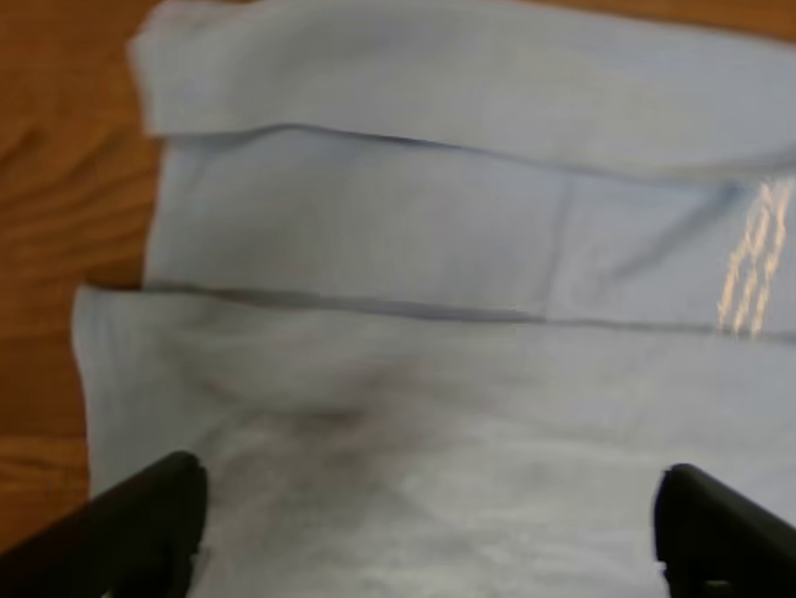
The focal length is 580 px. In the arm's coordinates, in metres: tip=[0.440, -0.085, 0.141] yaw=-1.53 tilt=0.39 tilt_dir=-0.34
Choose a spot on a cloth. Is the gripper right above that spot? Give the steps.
Cloth: at (568, 250)
Where the gripper would land: (381, 327)
Gap right in the picture ≈ 0.079 m
Gap up in the picture ≈ 0.032 m
Picture right, in the arm's axes = (cos(yaw), sin(yaw)) = (cos(-1.53), sin(-1.53)) = (0.041, -0.999)
Picture up, in the arm's axes = (-sin(yaw), cos(yaw)) = (0.999, 0.041)
Move = gap right · picture right + gap up · picture up = 0.079 · (0.041, -0.999) + 0.032 · (0.999, 0.041) = (0.035, -0.078) m
Goal = tip + move = (0.440, -0.085) + (0.035, -0.078) = (0.475, -0.163) m
Distance to move = √(0.035² + (-0.078)²) = 0.085 m
Lined up (within 0.02 m)? 0.085 ≥ 0.02, so no
